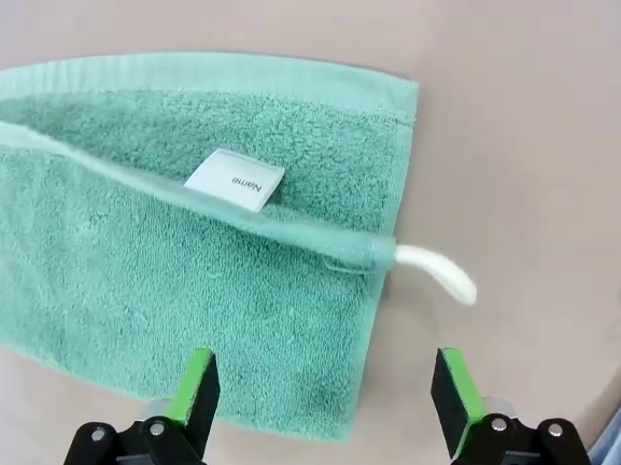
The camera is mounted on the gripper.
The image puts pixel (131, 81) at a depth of 16.1 cm.
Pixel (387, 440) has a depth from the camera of 20.0 cm.
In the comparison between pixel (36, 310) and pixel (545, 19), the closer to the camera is pixel (545, 19).
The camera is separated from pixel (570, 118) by 14.4 cm.
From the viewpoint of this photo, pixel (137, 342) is 19.6 cm away.
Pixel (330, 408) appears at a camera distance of 19.3 cm.
